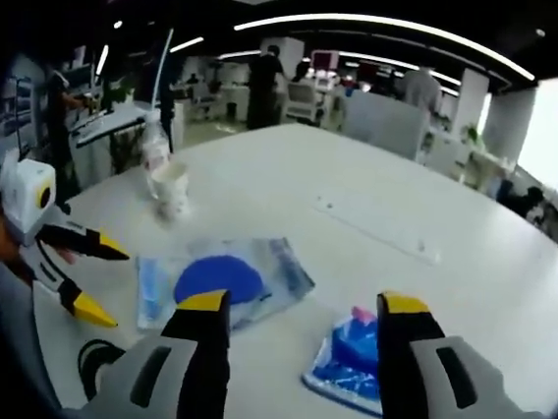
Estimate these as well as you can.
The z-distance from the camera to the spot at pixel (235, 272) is 24.9 centimeters.
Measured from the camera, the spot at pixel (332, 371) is 15.0 centimeters away.
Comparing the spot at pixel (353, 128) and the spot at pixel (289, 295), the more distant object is the spot at pixel (353, 128).
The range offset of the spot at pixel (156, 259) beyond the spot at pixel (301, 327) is 5.3 centimeters.
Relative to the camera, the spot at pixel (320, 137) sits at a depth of 82.7 centimeters.
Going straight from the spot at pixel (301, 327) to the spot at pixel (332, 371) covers 6.5 centimeters.
